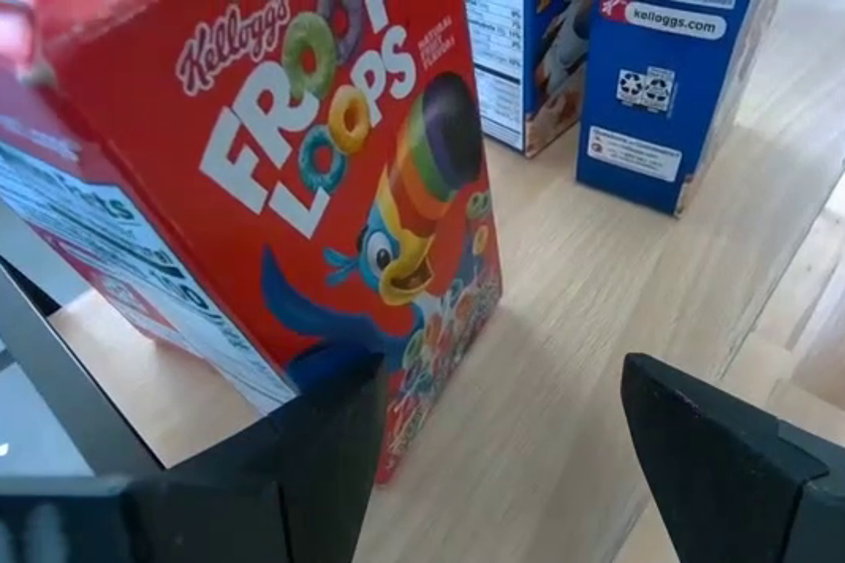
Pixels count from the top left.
Projected onto the approach axis, the distance from the fingertips to the blue cereal box located at <530, 32> comes to 0.095 metres.
On the wrist cam picture, the blue cereal box located at <530, 32> is away from where the fingers aim, vertically, by 0.078 metres up.
From the hand's current position, the blue cereal box located at <530, 32> is to the right.
